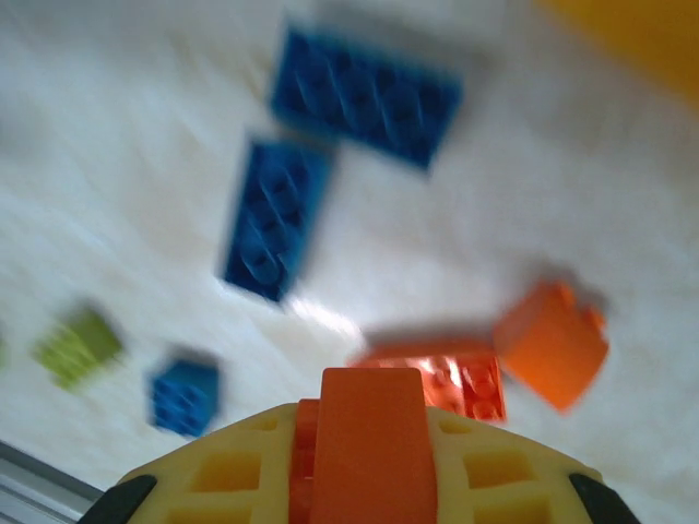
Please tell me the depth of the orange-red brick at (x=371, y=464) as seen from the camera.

6.3 centimetres

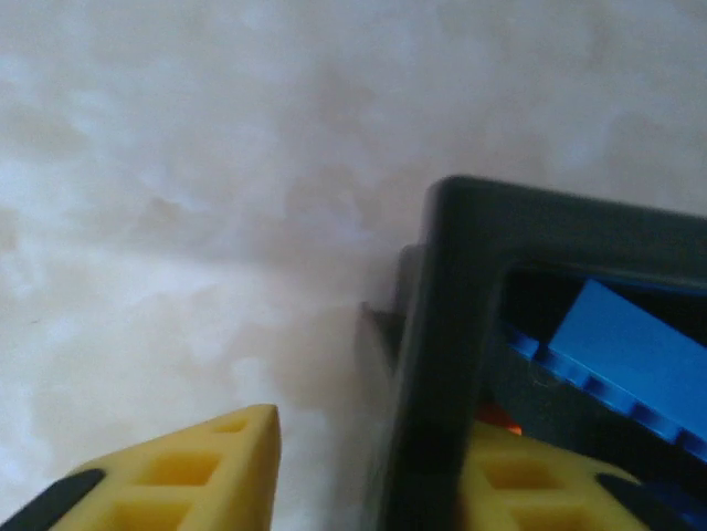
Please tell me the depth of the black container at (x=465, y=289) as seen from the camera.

5.6 centimetres

